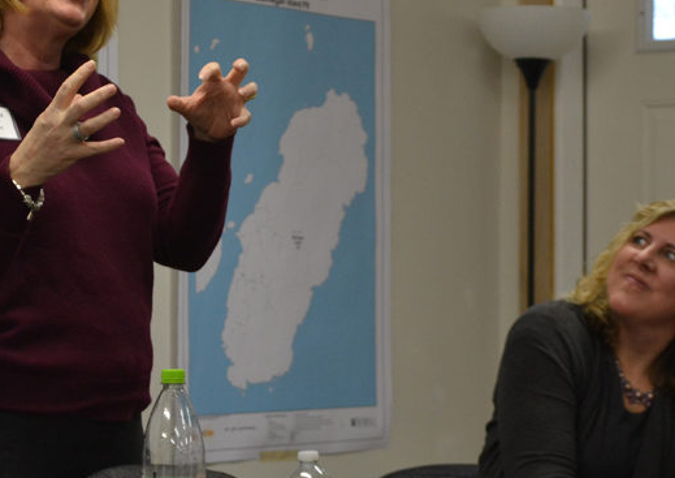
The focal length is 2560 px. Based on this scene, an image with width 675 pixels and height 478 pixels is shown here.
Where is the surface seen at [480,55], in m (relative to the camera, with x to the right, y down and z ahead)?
(0.46, -0.60, 8.32)

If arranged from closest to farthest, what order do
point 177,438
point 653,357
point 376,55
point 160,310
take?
point 177,438 < point 653,357 < point 160,310 < point 376,55

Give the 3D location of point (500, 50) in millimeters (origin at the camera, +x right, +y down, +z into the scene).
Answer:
(513, -595, 8084)

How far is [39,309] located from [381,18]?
4.15m

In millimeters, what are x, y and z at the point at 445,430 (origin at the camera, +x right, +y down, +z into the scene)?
(336, 596, 7984)

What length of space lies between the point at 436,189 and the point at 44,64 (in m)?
4.24

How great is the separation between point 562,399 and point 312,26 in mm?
2736

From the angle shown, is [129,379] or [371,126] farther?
[371,126]

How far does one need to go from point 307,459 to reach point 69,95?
579 millimetres

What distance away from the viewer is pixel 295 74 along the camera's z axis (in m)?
7.02

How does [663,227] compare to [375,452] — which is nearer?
[663,227]

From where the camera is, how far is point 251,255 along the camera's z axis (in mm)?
6785

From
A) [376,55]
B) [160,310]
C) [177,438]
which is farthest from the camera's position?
[376,55]

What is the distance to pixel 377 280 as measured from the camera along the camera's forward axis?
7.49m

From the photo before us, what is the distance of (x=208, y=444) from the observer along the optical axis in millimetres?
6475

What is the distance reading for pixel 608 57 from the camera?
838 cm

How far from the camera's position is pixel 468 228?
27.0 ft

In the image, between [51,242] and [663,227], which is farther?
[663,227]

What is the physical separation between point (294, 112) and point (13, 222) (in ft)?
12.7

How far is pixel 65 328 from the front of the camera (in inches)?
137

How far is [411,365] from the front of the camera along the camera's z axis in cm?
776

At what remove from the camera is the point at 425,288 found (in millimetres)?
7888

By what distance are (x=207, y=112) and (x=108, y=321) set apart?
1.25 ft
